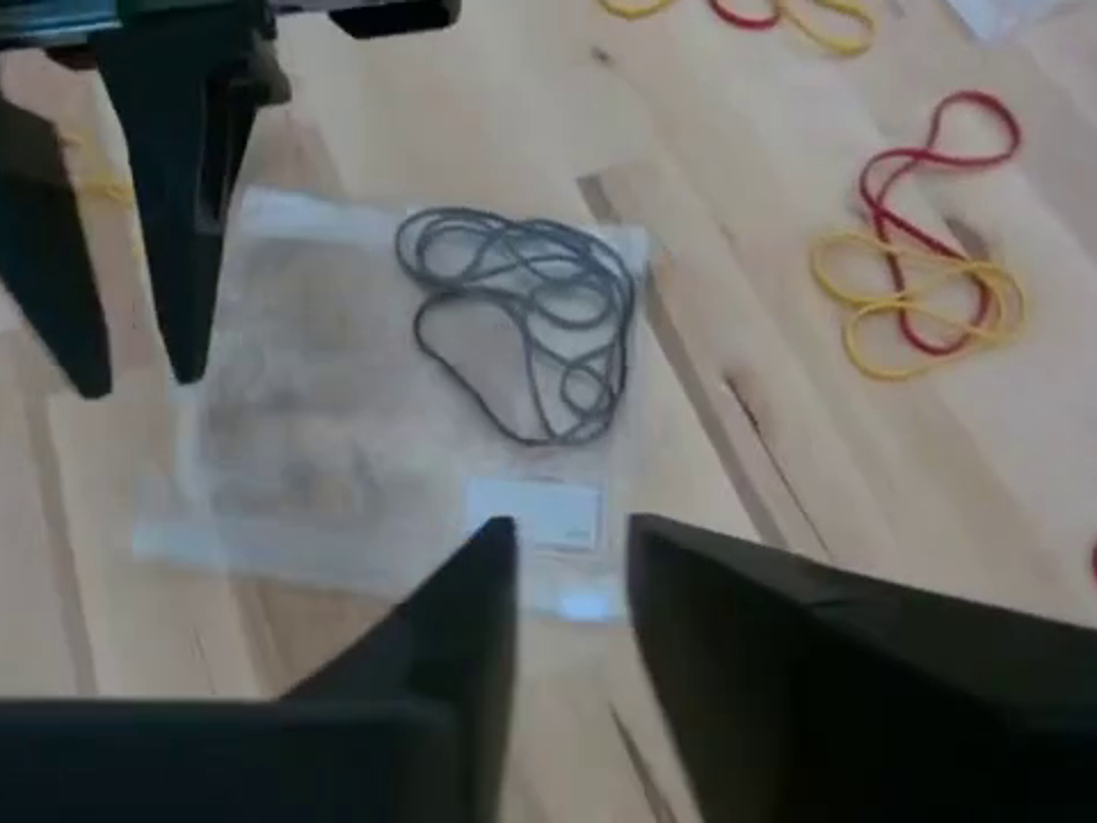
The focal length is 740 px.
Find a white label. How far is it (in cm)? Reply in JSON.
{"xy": [551, 510], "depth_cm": 25.7}
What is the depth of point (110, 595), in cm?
24.8
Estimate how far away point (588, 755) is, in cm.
22.9
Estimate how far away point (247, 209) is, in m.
0.304
